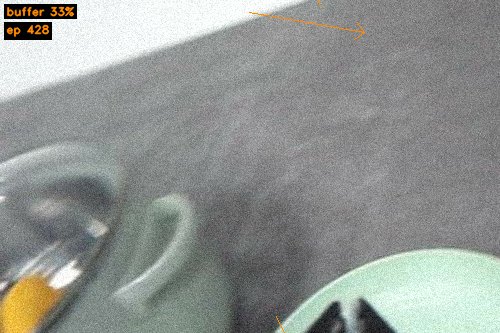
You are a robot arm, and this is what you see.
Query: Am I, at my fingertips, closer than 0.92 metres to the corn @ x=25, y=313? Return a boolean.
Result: True
